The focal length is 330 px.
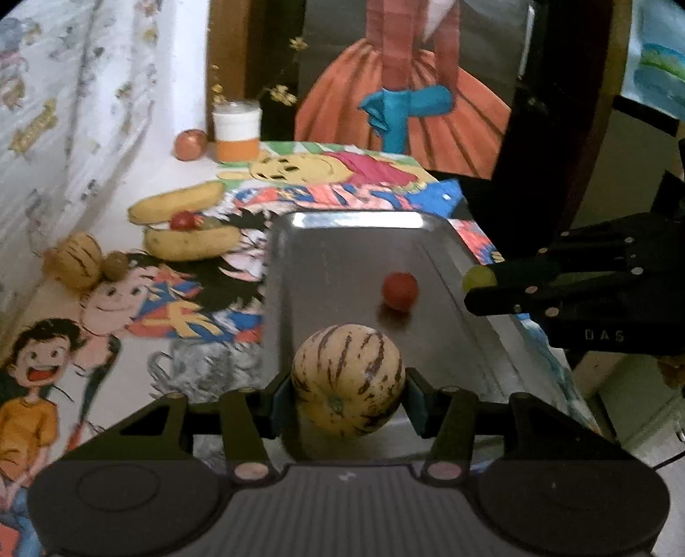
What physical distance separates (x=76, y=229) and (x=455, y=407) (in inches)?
15.56

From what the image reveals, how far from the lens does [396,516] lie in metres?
0.04

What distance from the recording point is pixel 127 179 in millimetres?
413

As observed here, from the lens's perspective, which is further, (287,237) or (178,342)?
(287,237)

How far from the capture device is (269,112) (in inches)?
30.82

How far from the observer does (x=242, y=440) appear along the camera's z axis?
70 millimetres

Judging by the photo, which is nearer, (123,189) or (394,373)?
(394,373)

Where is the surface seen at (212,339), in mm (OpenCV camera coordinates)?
(-96, 44, 225)

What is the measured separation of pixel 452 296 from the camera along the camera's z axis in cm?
29.6

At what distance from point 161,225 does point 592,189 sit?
37.33 inches

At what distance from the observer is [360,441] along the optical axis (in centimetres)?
17.5

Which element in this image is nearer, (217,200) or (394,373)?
(394,373)

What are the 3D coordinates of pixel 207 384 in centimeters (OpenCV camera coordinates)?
(-8.6, 6.7, 18.9)

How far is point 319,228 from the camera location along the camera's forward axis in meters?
0.37

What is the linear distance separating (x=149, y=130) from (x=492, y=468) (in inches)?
24.31

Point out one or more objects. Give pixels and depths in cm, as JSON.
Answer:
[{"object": "striped melon", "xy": [348, 379], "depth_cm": 12.3}, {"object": "metal tray", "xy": [345, 255], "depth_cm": 33.4}, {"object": "red cherry tomato", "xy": [399, 290], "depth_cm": 26.1}]

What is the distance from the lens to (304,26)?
2.096 feet

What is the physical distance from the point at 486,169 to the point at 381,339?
0.96 meters
